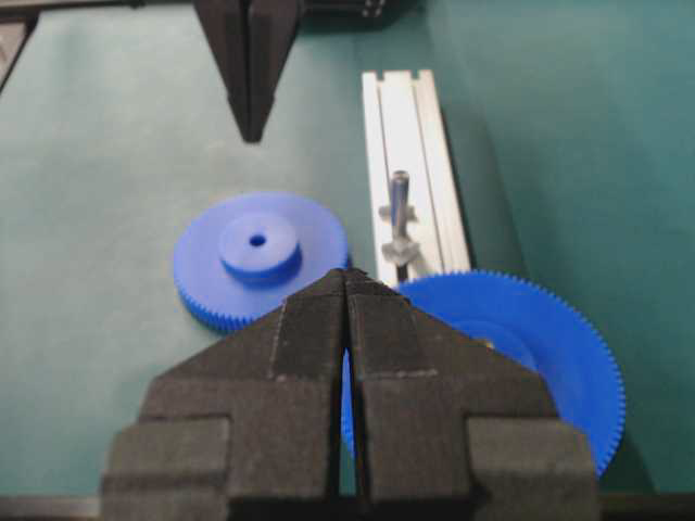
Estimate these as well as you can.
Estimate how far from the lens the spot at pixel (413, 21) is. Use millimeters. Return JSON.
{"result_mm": 701}
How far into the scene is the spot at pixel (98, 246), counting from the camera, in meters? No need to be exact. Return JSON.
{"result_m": 0.52}
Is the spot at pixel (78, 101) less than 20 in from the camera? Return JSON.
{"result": false}
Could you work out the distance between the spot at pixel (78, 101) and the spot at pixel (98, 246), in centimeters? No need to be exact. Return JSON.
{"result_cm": 19}
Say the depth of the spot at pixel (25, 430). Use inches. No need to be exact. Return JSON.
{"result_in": 17}
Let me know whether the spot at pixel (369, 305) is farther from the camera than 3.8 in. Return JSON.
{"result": true}
